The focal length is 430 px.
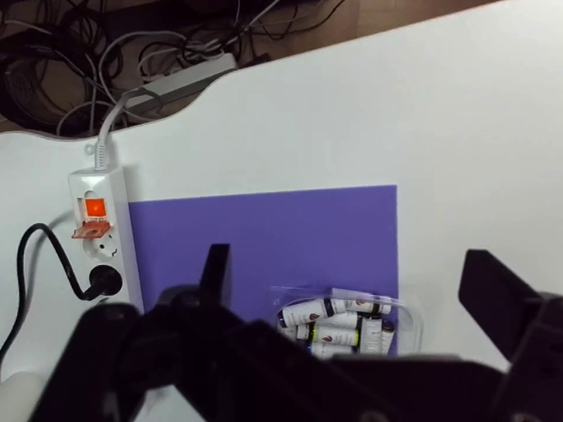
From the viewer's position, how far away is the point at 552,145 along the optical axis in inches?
19.23

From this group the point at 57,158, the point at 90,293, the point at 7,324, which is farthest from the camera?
the point at 7,324

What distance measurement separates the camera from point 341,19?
112.0 centimetres

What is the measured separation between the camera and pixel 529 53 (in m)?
0.46

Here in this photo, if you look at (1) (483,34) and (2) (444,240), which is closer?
(1) (483,34)

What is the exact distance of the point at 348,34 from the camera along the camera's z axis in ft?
3.70

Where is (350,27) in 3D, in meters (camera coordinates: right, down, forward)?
(0.178, -0.476, 1.125)

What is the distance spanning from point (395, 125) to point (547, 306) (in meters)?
0.39

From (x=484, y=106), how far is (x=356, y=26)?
29.28 inches

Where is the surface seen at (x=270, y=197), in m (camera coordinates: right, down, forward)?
(-0.014, -0.016, 0.505)

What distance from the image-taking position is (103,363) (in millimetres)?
88

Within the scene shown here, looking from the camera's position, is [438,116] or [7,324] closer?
[438,116]

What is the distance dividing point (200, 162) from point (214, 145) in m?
0.03

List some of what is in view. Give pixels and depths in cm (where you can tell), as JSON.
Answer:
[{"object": "mat", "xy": [266, 235], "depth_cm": 51.8}, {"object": "bench", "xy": [477, 146], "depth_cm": 48.9}, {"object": "switch", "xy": [96, 207], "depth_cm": 46.7}, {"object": "strip", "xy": [124, 244], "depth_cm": 48.7}, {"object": "plug", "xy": [106, 280], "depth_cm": 47.9}, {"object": "white cord", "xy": [104, 132]}]

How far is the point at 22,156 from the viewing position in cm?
49.0

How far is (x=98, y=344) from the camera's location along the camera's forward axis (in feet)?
0.31

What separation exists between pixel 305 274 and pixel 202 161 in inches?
7.33

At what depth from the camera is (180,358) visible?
0.11 meters
